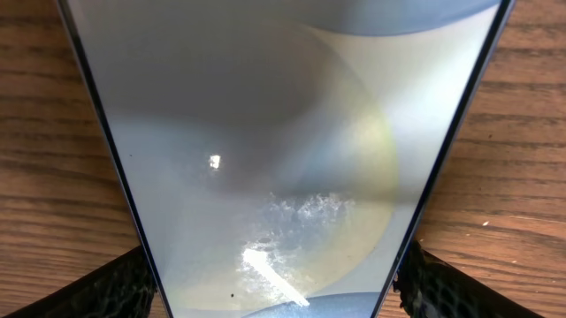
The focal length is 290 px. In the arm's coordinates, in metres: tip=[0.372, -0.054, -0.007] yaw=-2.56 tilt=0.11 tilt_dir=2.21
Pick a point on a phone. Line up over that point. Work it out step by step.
Phone: pixel (279, 104)
Where the gripper would land: (280, 261)
Offset right in the image ≈ 0.000 m
Offset up in the image ≈ 0.056 m
Image right, in the arm's axes = (cos(yaw), sin(yaw)) = (cos(-2.56), sin(-2.56)) = (-0.836, -0.549)
Image up, in the arm's axes = (-sin(yaw), cos(yaw)) = (0.549, -0.836)
Move = offset right × image right + offset up × image up = 0.000 × (-0.836, -0.549) + 0.056 × (0.549, -0.836) = (0.031, -0.047) m
Goal = tip + move = (0.372, -0.054) + (0.031, -0.047) = (0.403, -0.101) m
Distance to move = √(0.031² + (-0.047)²) = 0.056 m
Lined up to begin with (within 0.02 m)? 0.056 ≥ 0.02, so no
